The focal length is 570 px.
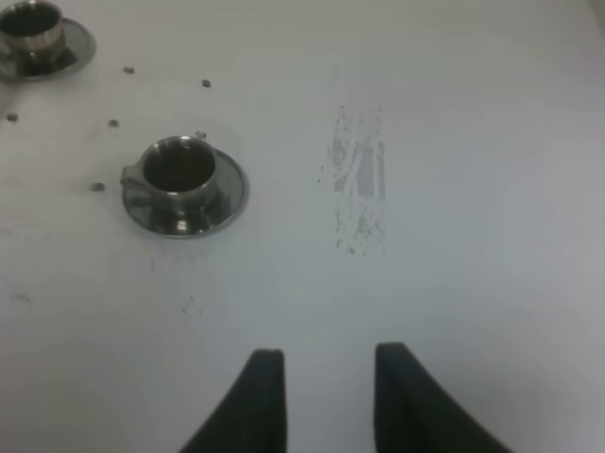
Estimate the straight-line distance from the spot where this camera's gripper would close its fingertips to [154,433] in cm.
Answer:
26.3

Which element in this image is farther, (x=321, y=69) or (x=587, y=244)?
(x=321, y=69)

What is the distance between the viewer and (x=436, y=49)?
0.596 meters

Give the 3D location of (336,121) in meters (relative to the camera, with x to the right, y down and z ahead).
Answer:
(0.033, -0.100, 0.523)

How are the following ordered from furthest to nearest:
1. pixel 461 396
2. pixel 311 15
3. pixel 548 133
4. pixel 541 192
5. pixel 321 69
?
1. pixel 311 15
2. pixel 321 69
3. pixel 548 133
4. pixel 541 192
5. pixel 461 396

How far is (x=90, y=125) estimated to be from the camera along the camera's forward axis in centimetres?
50.1

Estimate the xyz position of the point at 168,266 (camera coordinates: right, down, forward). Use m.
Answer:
(-0.097, 0.027, 0.420)

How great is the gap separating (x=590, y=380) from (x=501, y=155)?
8.20 inches

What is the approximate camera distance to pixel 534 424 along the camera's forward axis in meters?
0.366

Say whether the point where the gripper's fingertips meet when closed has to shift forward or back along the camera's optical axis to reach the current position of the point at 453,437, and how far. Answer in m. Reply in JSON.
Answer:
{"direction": "back", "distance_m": 0.039}

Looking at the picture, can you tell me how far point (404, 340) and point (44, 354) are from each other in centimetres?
23.9

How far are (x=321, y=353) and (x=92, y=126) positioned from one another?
0.285 meters

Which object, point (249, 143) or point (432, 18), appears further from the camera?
point (432, 18)

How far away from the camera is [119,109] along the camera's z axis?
515mm

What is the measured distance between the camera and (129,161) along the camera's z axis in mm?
479

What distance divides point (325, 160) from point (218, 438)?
0.421 metres

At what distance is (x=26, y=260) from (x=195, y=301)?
12.7cm

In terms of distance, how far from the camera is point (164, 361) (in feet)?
1.232

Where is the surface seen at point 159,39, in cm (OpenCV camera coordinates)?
(-14.2, -19.3, 57.9)

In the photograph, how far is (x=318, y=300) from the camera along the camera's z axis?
411 mm

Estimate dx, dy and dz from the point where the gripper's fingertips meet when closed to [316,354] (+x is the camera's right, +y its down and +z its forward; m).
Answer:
(0.006, 0.054, 0.266)

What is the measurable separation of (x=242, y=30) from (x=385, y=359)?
0.545m

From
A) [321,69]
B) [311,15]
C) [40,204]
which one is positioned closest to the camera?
[40,204]

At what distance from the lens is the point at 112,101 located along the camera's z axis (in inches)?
20.50

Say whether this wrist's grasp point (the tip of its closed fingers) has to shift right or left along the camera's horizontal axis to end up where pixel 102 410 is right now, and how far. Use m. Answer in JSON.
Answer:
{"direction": "left", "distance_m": 0.126}

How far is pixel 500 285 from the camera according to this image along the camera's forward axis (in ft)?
1.401

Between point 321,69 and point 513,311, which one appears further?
point 321,69
